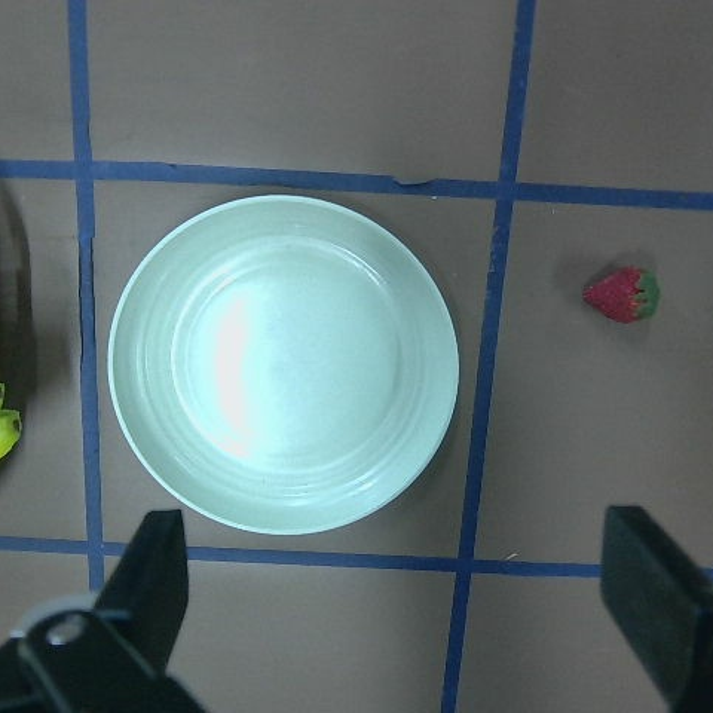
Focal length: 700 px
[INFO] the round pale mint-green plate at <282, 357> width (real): 20 centimeters
